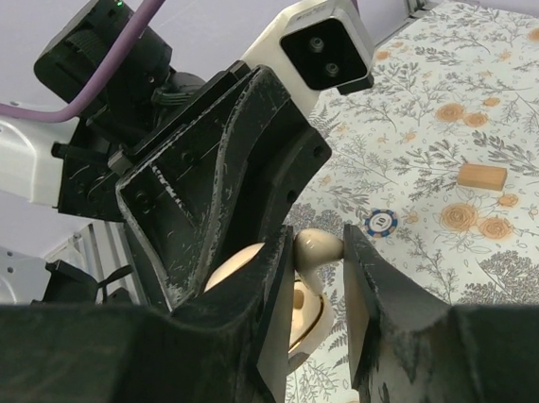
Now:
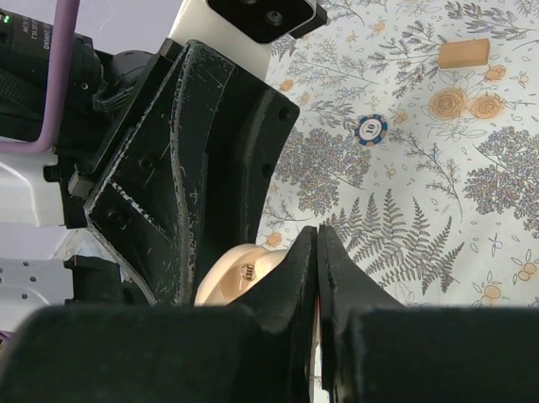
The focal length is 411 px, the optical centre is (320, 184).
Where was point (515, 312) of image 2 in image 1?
on the gripper
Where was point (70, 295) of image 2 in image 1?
[39, 297]
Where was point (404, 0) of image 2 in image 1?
[436, 120]
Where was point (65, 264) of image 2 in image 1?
[47, 266]
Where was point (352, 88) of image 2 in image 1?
[372, 182]
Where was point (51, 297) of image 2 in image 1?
[20, 293]
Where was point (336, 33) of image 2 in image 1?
[369, 132]
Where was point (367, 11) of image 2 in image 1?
[401, 121]
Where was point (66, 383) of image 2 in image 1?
on the gripper
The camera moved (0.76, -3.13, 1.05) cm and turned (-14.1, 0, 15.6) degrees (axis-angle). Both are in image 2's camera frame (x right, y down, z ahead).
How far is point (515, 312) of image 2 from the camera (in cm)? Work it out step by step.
In image 1: it moves with the camera, so can't triangulate
Depth by eye ~ 3.3 cm
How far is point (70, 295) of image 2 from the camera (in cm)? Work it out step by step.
In image 1: (39, 297)
Lens distortion: small
With the camera's turn undone = (39, 297) rotated by (14.1, 0, -15.6) degrees = (80, 261)
Parallax in y = 261 - 295 = -34 px
Pixels from centre = 261 - 184 = 77 px
Depth = (focal length * move down - pixels from centre * move ahead) / parallax = (411 * (-3.13) - 77 * 1.05) / (-34) = (-1286.43 - 80.85) / (-34) = -1367.28 / (-34) = 40.2 cm
